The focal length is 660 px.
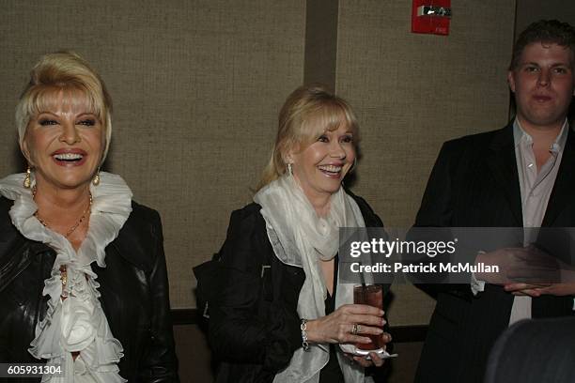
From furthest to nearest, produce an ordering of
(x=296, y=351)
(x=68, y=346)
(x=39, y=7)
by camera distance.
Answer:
(x=39, y=7), (x=296, y=351), (x=68, y=346)

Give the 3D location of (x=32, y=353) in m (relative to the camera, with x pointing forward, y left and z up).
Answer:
(1.77, 0.69, -0.44)

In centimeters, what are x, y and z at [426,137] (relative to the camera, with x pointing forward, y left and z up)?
(320, -68, 26)

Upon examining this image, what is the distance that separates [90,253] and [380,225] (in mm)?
1133

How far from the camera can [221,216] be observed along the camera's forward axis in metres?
3.38

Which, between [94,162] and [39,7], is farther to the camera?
[39,7]

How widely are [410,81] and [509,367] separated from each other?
264 centimetres

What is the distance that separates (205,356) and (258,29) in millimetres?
1682

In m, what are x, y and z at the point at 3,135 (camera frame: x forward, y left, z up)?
(2.99, 1.29, 0.25)

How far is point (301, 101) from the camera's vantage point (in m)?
2.36

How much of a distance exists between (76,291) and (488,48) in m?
2.32

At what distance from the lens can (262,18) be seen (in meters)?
3.32

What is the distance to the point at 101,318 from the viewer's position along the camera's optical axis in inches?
73.0

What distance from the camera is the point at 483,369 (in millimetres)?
2355

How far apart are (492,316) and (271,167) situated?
3.16 feet

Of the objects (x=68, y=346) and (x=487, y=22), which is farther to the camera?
(x=487, y=22)

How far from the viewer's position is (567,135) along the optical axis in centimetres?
247

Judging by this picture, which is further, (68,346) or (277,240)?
(277,240)

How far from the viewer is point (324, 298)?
2.21m

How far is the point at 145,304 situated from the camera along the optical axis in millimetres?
1947

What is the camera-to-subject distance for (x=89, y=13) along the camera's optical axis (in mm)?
3041

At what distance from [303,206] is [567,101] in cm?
105

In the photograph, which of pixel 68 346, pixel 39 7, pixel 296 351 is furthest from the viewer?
pixel 39 7
